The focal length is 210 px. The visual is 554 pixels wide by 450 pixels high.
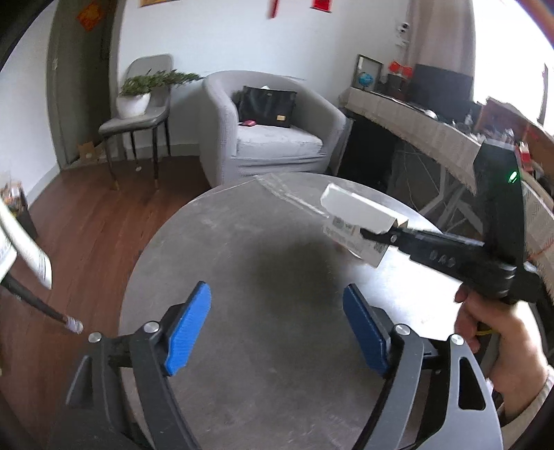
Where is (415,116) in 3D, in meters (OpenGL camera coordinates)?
(0.690, 0.556, -0.771)

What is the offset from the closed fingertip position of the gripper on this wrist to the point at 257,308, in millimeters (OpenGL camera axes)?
(-15, -33, -42)

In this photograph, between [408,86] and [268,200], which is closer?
[268,200]

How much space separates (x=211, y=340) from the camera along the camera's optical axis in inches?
5.68

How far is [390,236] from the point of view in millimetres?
167

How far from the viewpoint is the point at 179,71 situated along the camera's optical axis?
1.03 metres

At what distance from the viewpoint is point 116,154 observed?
4.402ft

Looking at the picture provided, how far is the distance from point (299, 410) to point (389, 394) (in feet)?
0.35

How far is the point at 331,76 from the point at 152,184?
4.799 ft

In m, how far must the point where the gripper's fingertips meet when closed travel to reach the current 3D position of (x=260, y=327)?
0.06

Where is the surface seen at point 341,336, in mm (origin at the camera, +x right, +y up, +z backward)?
(57, -92, -161)

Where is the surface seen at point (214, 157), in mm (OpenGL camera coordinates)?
(-270, 323, -887)

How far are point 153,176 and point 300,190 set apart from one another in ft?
4.21

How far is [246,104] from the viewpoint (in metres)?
1.06

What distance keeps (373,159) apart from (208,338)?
1672 mm

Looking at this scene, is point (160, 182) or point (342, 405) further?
point (160, 182)

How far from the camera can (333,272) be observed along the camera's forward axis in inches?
8.40

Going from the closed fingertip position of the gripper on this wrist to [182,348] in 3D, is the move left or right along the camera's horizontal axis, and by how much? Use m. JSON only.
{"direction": "left", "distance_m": 0.037}

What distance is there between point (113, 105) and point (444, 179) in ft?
7.21

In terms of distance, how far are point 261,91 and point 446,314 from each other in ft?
4.16

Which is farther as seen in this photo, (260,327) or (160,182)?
(160,182)

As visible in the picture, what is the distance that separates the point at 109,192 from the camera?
3.436ft

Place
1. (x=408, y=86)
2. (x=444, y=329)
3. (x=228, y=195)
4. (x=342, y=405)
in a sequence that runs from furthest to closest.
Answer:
(x=408, y=86)
(x=228, y=195)
(x=444, y=329)
(x=342, y=405)

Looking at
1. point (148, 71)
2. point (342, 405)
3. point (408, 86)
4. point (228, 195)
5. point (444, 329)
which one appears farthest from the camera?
point (408, 86)

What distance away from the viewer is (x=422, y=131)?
0.75 m

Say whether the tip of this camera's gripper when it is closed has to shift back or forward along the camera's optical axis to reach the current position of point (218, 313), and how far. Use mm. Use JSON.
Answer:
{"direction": "forward", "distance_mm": 33}

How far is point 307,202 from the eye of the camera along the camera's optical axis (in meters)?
0.30
